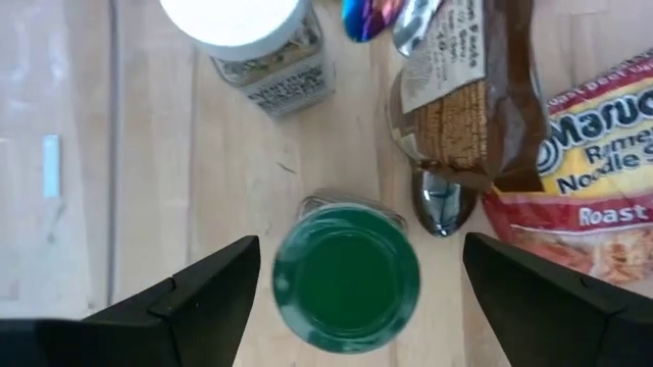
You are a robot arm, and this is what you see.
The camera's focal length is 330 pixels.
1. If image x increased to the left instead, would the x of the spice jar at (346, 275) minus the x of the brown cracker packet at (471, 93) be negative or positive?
Positive.
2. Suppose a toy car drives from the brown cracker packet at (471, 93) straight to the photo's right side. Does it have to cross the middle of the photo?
No.
